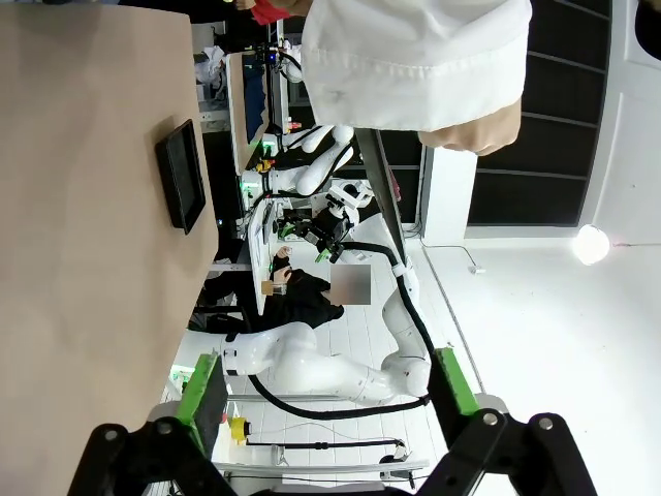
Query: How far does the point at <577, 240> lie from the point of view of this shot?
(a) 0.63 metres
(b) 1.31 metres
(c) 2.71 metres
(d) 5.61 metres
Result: (c) 2.71 metres
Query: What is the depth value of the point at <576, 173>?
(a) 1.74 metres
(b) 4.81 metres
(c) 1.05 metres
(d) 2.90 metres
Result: (b) 4.81 metres
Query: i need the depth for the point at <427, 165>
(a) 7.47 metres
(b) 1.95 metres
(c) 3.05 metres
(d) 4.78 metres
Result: (d) 4.78 metres
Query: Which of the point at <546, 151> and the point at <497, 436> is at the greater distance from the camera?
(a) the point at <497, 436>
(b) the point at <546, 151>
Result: (b) the point at <546, 151>
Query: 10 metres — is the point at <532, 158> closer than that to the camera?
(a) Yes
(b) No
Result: (a) Yes
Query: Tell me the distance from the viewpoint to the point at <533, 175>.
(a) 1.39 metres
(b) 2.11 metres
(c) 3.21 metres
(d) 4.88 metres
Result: (d) 4.88 metres
